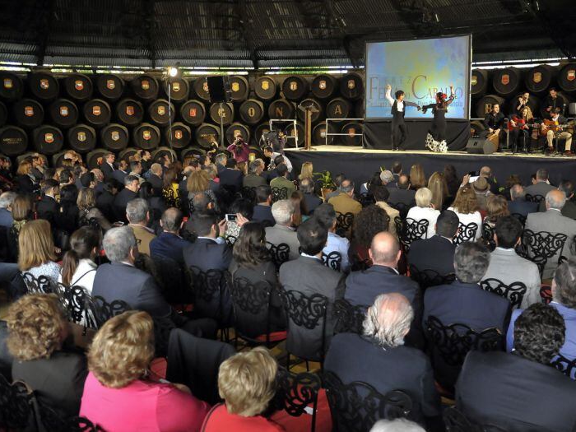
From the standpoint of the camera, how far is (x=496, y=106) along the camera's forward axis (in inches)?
493

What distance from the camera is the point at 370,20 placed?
15770 mm

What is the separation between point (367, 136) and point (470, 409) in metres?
12.5

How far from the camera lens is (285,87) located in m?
16.5

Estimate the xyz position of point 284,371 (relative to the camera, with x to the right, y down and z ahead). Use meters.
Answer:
(-0.02, 0.71, 2.34)

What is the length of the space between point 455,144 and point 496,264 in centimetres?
984

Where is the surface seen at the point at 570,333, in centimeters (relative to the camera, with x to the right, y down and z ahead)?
(144, 60, 261)

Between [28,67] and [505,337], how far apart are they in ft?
50.9

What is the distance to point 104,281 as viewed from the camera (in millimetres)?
3426

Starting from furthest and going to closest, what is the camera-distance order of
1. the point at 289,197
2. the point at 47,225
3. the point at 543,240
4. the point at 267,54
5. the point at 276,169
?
the point at 267,54
the point at 276,169
the point at 289,197
the point at 543,240
the point at 47,225

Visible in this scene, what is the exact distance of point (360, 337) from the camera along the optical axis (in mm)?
2450

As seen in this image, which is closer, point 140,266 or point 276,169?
point 140,266

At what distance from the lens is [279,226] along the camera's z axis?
4707 mm

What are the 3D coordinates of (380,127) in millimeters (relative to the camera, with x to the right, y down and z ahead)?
(2537, -2435, 14027)

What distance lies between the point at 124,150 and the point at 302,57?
6606mm

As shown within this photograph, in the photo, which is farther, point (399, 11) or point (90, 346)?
point (399, 11)

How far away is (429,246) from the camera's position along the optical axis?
422cm

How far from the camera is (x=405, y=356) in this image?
2.31 metres

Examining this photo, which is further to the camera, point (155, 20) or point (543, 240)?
point (155, 20)

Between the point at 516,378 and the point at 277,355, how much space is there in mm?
2699

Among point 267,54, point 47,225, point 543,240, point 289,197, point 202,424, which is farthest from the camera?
point 267,54

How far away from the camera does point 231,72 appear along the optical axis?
17.3 meters

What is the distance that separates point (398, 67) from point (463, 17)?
292 centimetres
